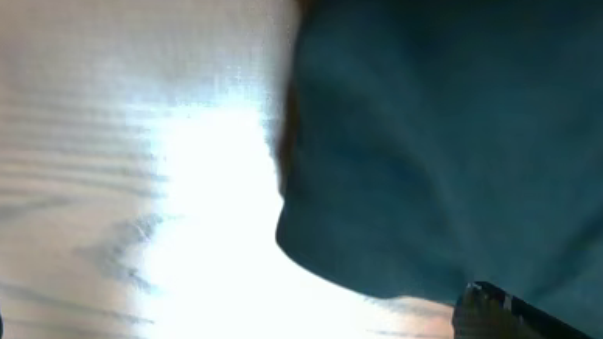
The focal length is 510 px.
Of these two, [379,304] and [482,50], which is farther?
[379,304]

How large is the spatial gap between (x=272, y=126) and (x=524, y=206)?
0.349 feet

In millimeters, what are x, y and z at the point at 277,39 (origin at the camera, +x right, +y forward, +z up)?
(-11, 215, 56)

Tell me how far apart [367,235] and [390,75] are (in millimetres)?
66

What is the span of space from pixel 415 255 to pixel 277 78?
0.094 m

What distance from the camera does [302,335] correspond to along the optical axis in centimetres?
29.2

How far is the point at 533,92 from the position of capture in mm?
188

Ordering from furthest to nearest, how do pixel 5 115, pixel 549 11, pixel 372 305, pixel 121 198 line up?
pixel 372 305 > pixel 121 198 > pixel 5 115 > pixel 549 11

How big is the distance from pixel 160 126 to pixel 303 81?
0.234ft

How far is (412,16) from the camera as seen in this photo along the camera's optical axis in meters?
0.183

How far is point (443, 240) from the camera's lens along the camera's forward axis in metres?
0.212

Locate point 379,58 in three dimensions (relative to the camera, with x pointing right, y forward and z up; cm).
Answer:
(2.7, 18.4, 4.0)

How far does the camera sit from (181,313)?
0.275 meters

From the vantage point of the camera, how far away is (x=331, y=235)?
0.697 ft

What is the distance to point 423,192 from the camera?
0.204m

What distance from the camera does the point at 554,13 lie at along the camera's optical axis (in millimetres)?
182

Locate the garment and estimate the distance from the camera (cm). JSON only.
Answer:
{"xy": [507, 86], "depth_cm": 18.7}

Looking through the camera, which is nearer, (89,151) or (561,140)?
(561,140)
